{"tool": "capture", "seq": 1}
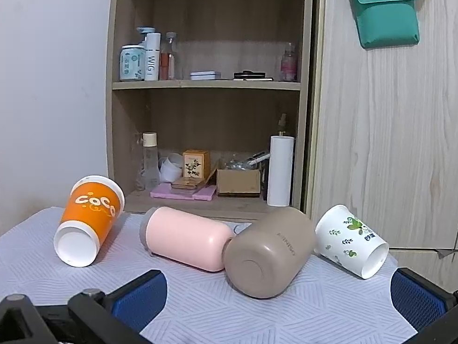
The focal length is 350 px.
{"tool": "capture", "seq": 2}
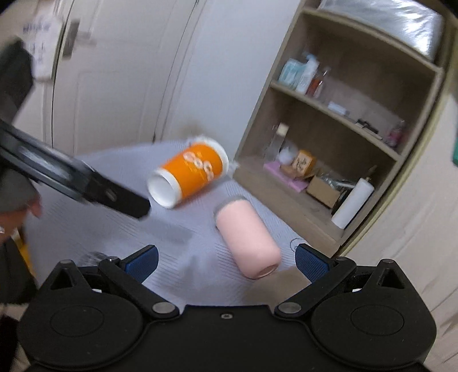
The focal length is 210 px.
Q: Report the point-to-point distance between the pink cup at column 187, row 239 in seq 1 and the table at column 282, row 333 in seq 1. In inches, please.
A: 6.5 inches.
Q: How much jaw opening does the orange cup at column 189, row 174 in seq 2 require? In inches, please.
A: 2.9 inches.
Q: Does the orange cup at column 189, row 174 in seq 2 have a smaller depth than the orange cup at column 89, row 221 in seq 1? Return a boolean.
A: True
